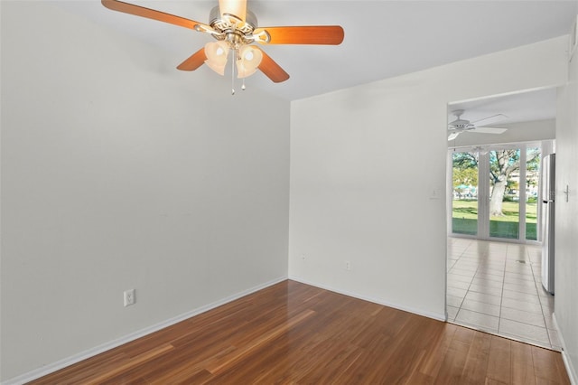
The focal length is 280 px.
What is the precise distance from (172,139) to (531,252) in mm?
6958

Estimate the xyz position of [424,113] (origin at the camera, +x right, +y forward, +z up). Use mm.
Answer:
(1413, 2947, 821)

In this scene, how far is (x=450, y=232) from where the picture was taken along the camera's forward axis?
7.60m

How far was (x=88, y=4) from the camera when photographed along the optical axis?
1.96 m

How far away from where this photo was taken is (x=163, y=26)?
2.19 m

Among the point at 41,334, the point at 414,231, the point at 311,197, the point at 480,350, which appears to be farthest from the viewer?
the point at 311,197

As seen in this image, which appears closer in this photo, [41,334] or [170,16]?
[170,16]

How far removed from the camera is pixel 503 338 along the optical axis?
8.14 feet

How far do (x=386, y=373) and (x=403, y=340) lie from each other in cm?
52

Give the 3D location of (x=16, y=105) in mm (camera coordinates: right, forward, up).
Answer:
(-1770, 1843, 566)

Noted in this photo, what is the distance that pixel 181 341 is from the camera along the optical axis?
2.41 m

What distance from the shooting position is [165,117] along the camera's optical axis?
2625 millimetres

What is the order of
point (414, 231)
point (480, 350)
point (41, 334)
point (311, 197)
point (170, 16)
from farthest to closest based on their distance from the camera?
1. point (311, 197)
2. point (414, 231)
3. point (480, 350)
4. point (41, 334)
5. point (170, 16)

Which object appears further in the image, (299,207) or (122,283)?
(299,207)

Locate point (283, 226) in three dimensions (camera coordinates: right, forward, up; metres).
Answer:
(-0.08, 4.00, -0.48)

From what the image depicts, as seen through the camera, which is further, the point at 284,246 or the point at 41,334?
the point at 284,246

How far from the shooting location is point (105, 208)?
88.6 inches

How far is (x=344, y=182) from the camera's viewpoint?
11.7 feet

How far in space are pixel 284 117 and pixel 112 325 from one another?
303 cm

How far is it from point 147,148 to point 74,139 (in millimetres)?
534

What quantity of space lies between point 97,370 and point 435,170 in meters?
3.33

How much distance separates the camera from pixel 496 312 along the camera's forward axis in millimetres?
3000

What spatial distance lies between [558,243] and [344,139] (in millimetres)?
2265
